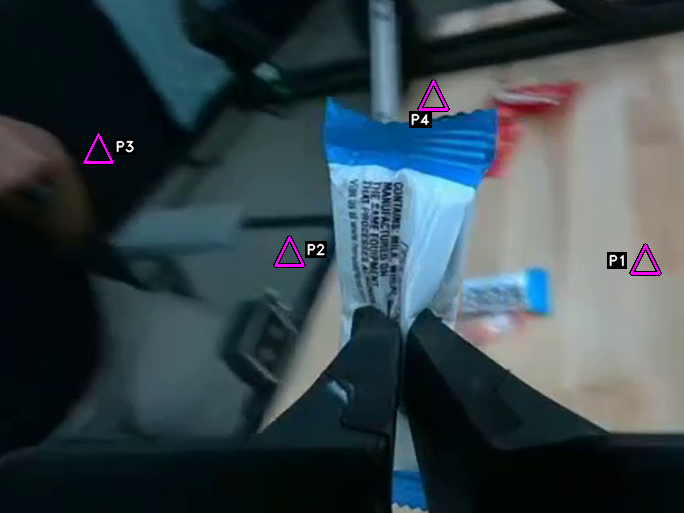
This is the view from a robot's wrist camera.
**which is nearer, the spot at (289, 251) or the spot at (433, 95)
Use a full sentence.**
Measured from the camera, the closer of the spot at (289, 251) and the spot at (433, 95) is the spot at (289, 251).

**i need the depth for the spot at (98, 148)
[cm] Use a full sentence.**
The estimated depth of the spot at (98, 148) from the camera is 231.1 cm.

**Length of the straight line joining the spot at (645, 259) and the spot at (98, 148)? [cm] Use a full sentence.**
The vector from the spot at (645, 259) to the spot at (98, 148) has a length of 241.7 cm.

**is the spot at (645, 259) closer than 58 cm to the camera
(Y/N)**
Y

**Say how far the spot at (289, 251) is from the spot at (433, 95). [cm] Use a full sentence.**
The Euclidean distance from the spot at (289, 251) to the spot at (433, 95) measures 26.6 cm.

